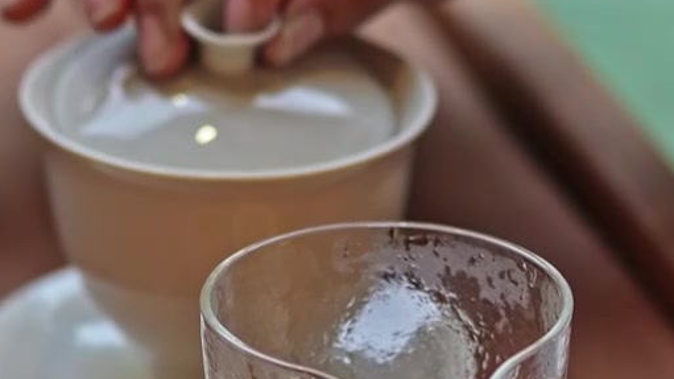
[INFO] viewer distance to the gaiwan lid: 75.1 cm
